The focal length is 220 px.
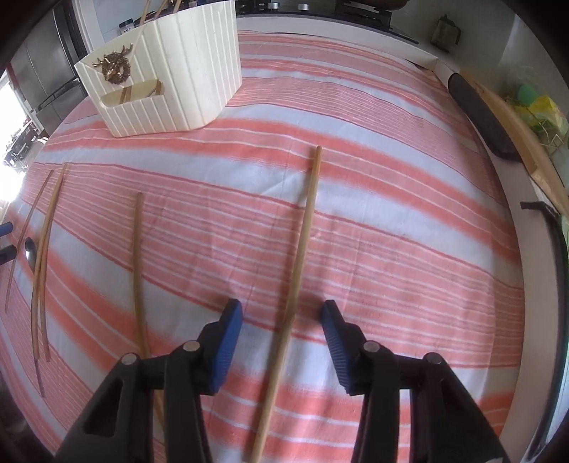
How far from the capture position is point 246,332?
118 mm

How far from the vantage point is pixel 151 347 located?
112 millimetres

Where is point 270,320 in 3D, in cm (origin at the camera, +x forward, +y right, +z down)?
(12.1, -0.6, 4.2)

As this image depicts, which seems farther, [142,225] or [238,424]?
[142,225]

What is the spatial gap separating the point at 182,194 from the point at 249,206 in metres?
0.055

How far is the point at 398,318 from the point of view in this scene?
0.390 feet

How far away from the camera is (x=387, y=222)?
5.67 inches

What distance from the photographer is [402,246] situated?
137 millimetres

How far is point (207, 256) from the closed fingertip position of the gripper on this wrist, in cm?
5.7

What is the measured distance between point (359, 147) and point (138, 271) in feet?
0.666

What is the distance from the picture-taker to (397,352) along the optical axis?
111mm

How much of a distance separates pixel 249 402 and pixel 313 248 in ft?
0.337

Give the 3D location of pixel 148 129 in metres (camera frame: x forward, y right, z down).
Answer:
(0.180, -0.143, -0.126)

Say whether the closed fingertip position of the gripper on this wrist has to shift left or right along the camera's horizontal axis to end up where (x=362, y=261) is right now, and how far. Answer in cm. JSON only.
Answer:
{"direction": "right", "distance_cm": 5.1}

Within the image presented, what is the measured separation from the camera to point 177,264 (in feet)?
0.437

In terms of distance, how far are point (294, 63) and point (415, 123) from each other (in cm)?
19.9

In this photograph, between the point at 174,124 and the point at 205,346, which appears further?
the point at 174,124

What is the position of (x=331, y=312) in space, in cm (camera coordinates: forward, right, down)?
(10.3, 2.5, 3.3)

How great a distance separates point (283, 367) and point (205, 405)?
55mm

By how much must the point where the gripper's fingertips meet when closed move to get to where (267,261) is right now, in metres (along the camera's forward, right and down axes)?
(0.005, -0.009, -0.027)

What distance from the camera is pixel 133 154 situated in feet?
0.571

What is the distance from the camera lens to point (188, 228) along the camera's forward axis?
14.2cm

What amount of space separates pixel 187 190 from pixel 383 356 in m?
0.164

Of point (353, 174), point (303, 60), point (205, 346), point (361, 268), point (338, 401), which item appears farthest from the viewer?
point (303, 60)

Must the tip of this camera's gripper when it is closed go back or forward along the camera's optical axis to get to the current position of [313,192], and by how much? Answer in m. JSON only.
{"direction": "forward", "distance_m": 0.023}

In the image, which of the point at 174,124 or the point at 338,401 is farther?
the point at 174,124

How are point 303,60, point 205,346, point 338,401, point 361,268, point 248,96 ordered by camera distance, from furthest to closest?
1. point 303,60
2. point 248,96
3. point 361,268
4. point 338,401
5. point 205,346
